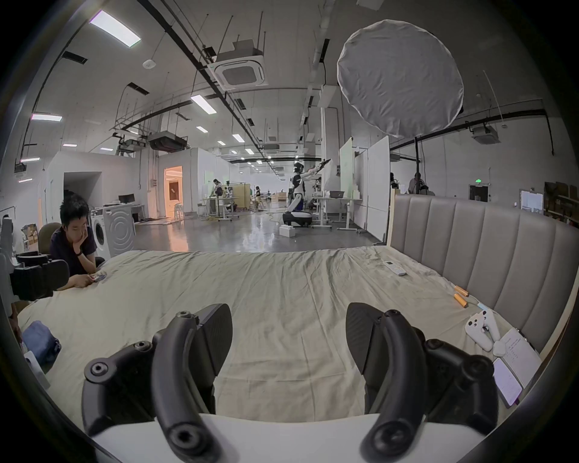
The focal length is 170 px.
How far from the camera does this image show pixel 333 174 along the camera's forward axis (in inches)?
215.53

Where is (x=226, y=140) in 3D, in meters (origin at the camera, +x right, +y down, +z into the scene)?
(-2.849, -4.096, 6.653)

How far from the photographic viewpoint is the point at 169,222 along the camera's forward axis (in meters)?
4.92

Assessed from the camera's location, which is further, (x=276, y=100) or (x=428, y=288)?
(x=276, y=100)

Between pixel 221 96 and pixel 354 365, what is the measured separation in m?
5.27

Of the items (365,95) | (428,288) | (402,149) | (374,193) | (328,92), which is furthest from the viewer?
(402,149)

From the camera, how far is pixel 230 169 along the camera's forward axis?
685.9cm

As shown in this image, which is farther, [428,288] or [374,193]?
[374,193]

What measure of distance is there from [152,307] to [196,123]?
7.91m

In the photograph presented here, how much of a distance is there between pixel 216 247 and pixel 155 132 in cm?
630.1

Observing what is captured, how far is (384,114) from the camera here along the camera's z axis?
856 millimetres

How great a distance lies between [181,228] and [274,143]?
534.9cm

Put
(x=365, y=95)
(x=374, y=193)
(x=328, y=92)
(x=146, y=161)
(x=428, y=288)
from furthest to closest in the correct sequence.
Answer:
(x=146, y=161) → (x=328, y=92) → (x=374, y=193) → (x=365, y=95) → (x=428, y=288)

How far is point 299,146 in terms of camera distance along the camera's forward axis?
6.85m

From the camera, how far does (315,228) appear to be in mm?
4011

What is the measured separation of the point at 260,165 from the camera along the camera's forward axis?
6.78 metres

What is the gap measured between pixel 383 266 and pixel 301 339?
56.7cm

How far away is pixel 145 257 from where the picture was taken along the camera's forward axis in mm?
825

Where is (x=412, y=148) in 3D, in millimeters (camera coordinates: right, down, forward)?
(6012, -4076, 6336)

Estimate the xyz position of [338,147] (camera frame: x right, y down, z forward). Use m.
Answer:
(1.683, -2.942, 5.342)

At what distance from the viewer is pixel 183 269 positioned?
2.365ft

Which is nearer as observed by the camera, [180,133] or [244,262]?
[244,262]

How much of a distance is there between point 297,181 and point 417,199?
3.37 metres
